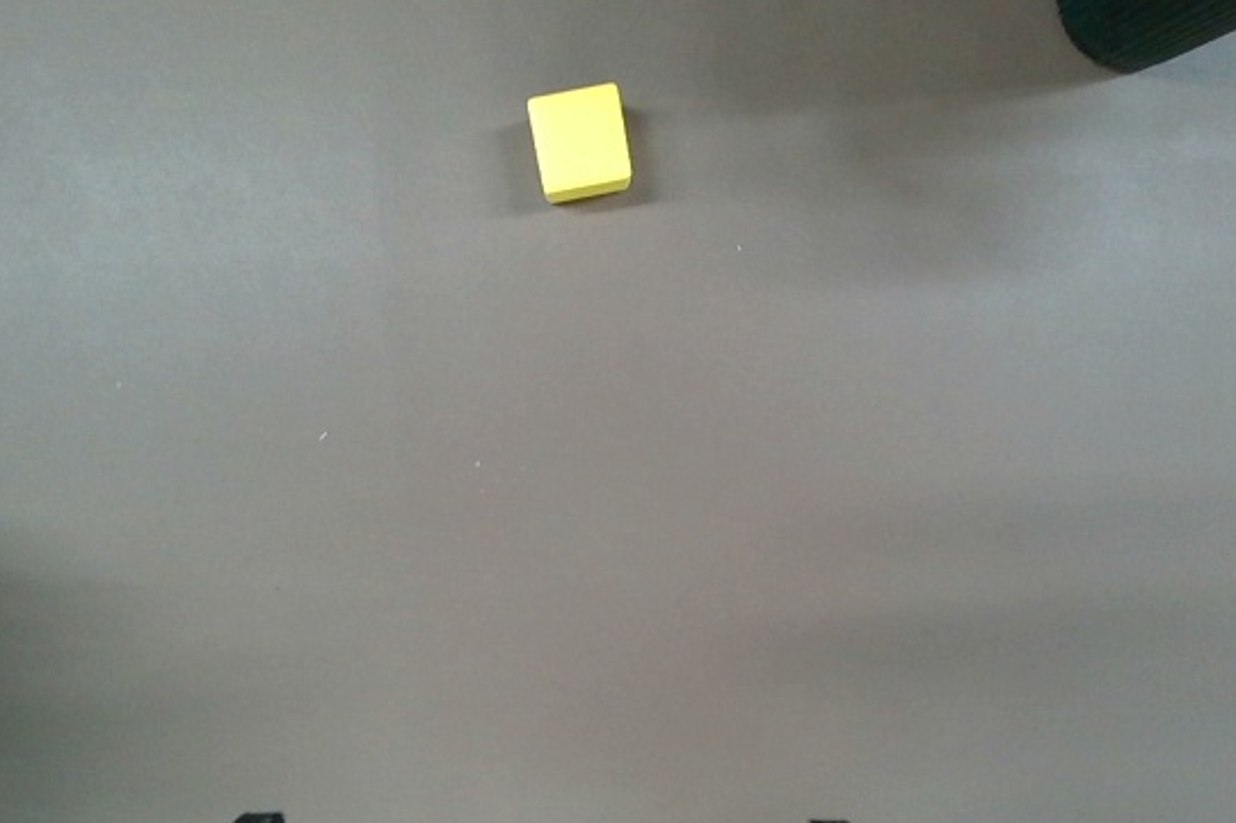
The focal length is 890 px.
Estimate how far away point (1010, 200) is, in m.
0.535
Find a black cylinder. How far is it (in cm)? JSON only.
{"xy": [1134, 19], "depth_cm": 46.0}
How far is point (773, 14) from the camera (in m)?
0.510
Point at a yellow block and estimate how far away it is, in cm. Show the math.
Pixel: (579, 133)
Endpoints: (571, 90), (591, 195)
Span in pixels = sqrt((591 - 571)^2 + (195 - 90)^2) = 107 px
True span ≈ 5.5 cm
Depth = focal length * true span / span in pixels = 890 * 5.5 / 107 = 45.7 cm
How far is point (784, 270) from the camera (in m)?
0.543
